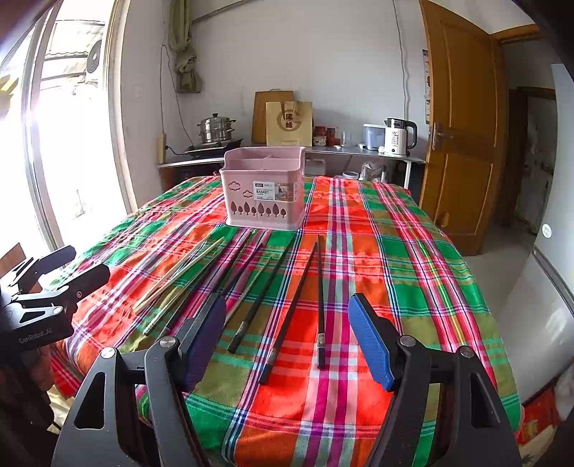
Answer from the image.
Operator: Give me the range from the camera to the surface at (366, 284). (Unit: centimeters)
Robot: 26.9 centimeters
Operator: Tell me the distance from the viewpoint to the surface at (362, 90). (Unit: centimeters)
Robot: 132.4 centimeters
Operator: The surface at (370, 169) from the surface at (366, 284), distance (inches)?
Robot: 56.3 inches
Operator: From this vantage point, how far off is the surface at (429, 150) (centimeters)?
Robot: 108.7 centimeters
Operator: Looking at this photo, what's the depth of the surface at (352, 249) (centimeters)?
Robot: 33.6 centimeters
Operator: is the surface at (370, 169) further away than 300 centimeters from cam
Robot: no
